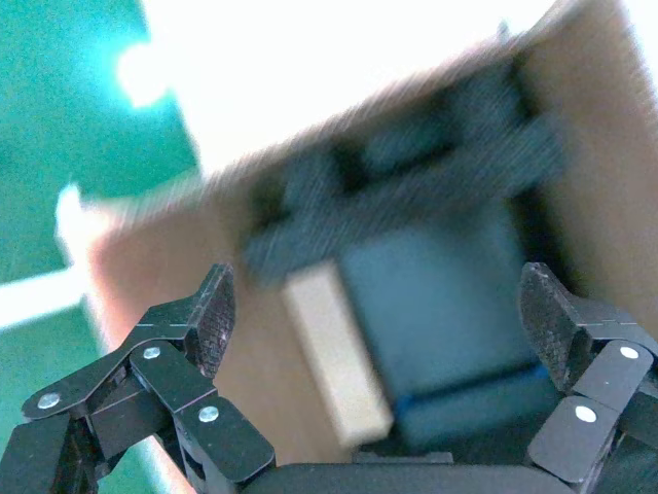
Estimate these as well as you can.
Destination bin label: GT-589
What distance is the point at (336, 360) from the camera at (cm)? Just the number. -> 46.0
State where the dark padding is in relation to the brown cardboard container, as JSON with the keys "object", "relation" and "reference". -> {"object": "dark padding", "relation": "in", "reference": "brown cardboard container"}
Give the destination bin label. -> The destination bin label is GT-589.
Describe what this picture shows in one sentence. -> A blurry close-up from above a black two-fingered gripper shows an open brown cardboard box holding dark padding, a dark flat item and a pale tan block-like piece, with a green surface at the left.
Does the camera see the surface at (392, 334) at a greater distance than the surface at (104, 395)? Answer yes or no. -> yes
